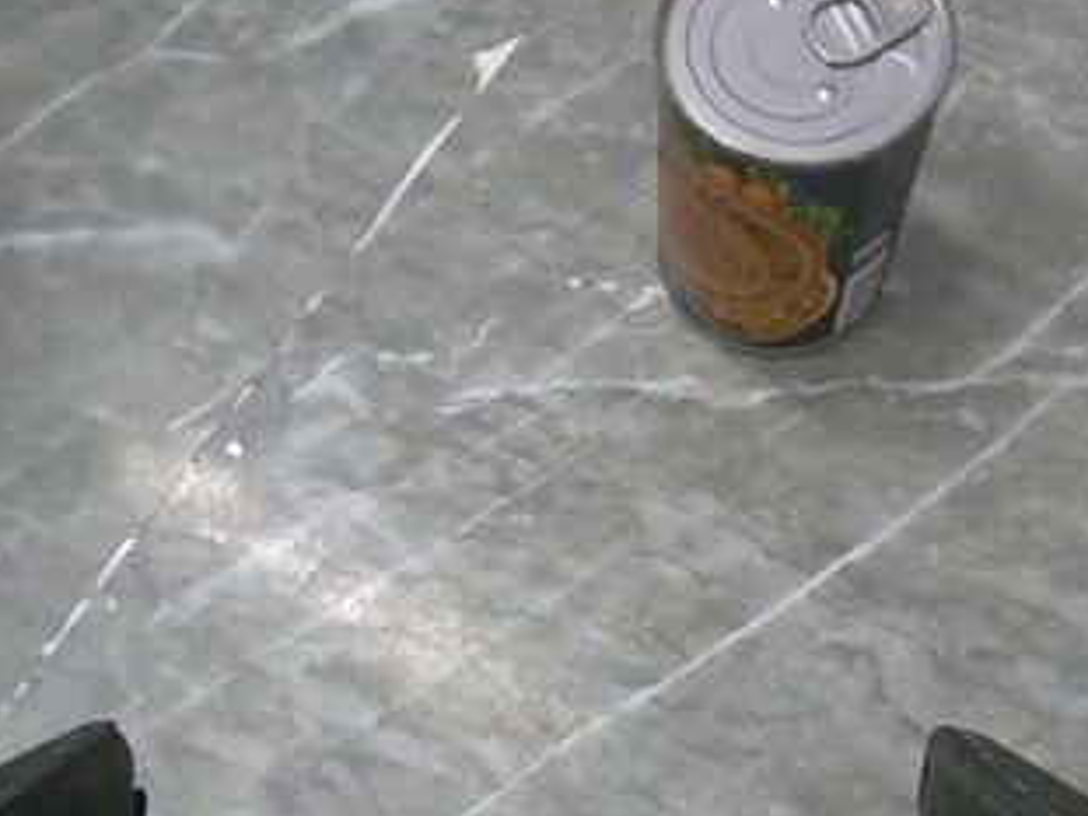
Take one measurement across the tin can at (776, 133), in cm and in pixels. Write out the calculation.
Real size ≈ 6.7 cm
Edges: (659, 133), (928, 133)
Size in the image = 928 - 659 = 269 px
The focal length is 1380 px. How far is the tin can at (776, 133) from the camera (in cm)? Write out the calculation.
Distance = focal length * real size / size in the image = 1380 * 6.7 / 269 = 34.4 cm
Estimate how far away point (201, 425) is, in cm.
44.1
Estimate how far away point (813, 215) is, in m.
0.354
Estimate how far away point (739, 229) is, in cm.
36.5
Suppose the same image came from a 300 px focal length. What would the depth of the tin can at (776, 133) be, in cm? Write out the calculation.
Distance = focal length * real size / size in the image = 300 * 6.7 / 269 = 7.5 cm
